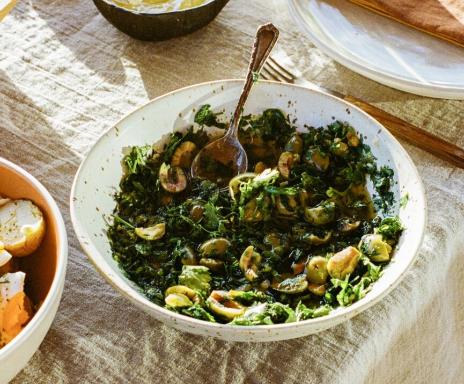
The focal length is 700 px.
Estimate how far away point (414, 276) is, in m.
0.46
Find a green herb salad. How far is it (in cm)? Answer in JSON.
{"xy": [256, 223], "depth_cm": 45.5}
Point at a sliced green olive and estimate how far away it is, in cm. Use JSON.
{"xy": [225, 305], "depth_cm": 40.3}
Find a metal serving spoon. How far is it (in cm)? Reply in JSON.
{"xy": [229, 145], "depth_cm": 49.1}
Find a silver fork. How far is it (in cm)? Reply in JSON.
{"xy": [289, 76], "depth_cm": 56.5}
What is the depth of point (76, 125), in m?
0.56
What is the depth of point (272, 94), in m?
0.49
